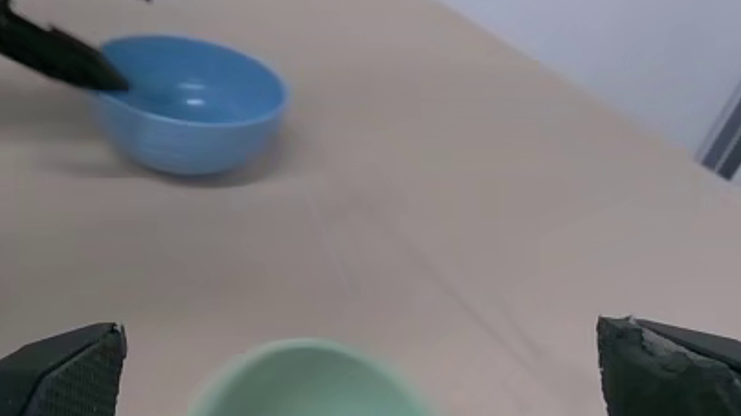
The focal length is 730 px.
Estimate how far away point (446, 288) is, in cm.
42.8
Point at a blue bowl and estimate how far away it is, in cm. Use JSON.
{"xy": [228, 99], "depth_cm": 50.3}
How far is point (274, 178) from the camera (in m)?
0.47
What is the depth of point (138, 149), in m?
0.43
